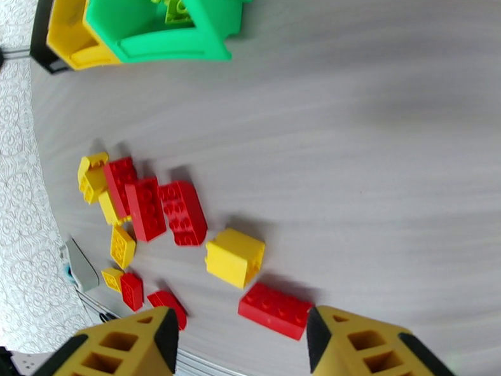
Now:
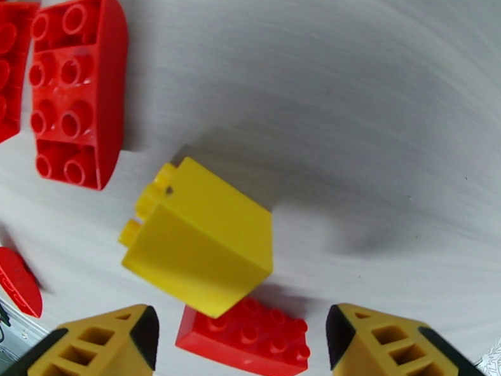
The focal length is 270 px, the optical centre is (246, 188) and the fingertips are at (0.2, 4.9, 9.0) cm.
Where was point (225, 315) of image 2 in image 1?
[252, 291]
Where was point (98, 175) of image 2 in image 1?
[197, 240]
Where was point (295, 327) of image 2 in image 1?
[298, 305]
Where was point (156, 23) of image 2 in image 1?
[202, 184]
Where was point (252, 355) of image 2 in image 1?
[269, 315]
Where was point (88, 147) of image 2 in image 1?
[190, 231]
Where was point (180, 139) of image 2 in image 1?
[224, 222]
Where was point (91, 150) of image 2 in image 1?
[192, 232]
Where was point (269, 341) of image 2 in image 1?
[277, 308]
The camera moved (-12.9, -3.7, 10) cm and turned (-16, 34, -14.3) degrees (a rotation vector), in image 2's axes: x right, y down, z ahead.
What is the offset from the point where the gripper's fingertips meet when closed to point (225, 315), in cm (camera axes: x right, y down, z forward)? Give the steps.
Match in image 1: (252, 291)
Lens distortion: small
Without the rotation = (252, 291) rotated by (16, -34, 14.3) degrees = (57, 198)
Shift in x = 57 - 225 = -168 px
Pixels from centre = 57 - 246 = -189 px
Depth = (focal length * move right - pixels from centre * move ahead) / shift = (270 * (-12.9) - (-189) * 10) / (-168) = (-3483 - (-1890)) / (-168) = -1593 / (-168) = 9.5 cm
Right of the camera ~ -0.8 cm
Down from the camera ~ 4.9 cm
From the fingertips = (right, down, depth) - fingertips = (-0.8, 4.9, 9.5) - (0.2, 4.9, 9.0) = (-1.0, 0.0, 0.5) cm
Between the fingers? yes
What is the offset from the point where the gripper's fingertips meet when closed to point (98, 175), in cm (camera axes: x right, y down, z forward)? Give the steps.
Match in image 1: (197, 240)
Lens distortion: too large to triangulate
Depth ~ 7.6 cm
Right of the camera ~ -4.7 cm
Down from the camera ~ -0.4 cm
From the fingertips = (right, down, depth) - fingertips = (-4.7, -0.4, 7.6) - (0.2, 4.9, 9.0) = (-4.9, -5.3, -1.4) cm
Between the fingers? no
